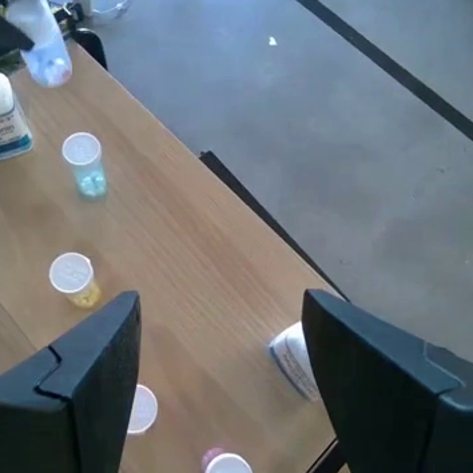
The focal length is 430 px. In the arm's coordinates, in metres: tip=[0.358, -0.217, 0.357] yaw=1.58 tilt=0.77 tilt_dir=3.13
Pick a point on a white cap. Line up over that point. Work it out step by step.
White cap: pixel (144, 406)
Spot straight below the gripper: (193, 380)
Error right in the picture ≈ -0.030 m
Error up in the picture ≈ -0.020 m
Picture right, in the arm's axes = (cos(yaw), sin(yaw)) = (cos(1.58), sin(1.58)) = (-0.009, 1.000)
Picture up, in the arm's axes = (-sin(yaw), cos(yaw)) = (-1.000, -0.009)
Move = error right × picture right + error up × picture up = -0.030 × (-0.009, 1.000) + (-0.020) × (-1.000, -0.009) = (0.020, -0.030) m
New position = tip + move = (0.358, -0.217) + (0.020, -0.030) = (0.378, -0.247) m
Length of the move = √(0.020² + (-0.030)²) = 0.036 m
Lined up before moving (within 0.02 m)? 0.036 ≥ 0.02, so no
